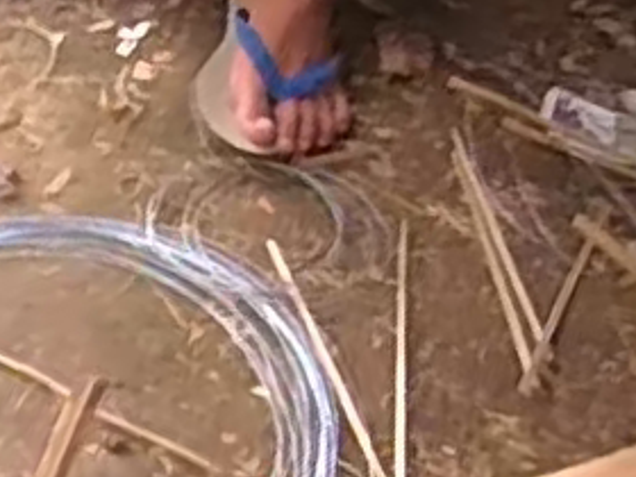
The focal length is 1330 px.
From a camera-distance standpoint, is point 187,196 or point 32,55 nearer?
point 187,196

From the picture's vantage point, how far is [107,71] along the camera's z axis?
109.4 centimetres

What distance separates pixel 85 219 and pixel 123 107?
12.8cm

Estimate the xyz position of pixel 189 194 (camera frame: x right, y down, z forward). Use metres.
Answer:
(-0.097, -0.033, 1.000)

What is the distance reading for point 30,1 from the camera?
1.137m

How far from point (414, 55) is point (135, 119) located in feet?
0.811

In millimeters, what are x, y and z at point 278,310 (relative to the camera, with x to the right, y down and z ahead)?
(-28, 50, 936)

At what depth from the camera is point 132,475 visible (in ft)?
2.720

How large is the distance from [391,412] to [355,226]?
0.533ft

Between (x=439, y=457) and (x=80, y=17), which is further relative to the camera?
(x=80, y=17)

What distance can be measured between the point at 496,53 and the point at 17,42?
1.362 ft

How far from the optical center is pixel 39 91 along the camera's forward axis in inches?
42.20

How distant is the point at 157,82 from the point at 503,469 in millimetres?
423

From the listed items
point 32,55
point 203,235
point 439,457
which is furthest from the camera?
point 32,55

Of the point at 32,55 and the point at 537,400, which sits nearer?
the point at 537,400

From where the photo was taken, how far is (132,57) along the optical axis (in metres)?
1.102

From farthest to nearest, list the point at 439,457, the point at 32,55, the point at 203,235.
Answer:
the point at 32,55 > the point at 203,235 > the point at 439,457

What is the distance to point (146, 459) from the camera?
0.834 meters

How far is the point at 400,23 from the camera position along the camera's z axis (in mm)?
1152

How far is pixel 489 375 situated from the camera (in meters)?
0.934

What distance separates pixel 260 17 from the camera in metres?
1.056

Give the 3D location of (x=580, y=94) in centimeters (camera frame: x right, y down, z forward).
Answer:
(22.6, -12.5, 116.6)

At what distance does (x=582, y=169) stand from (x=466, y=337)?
19.7 centimetres
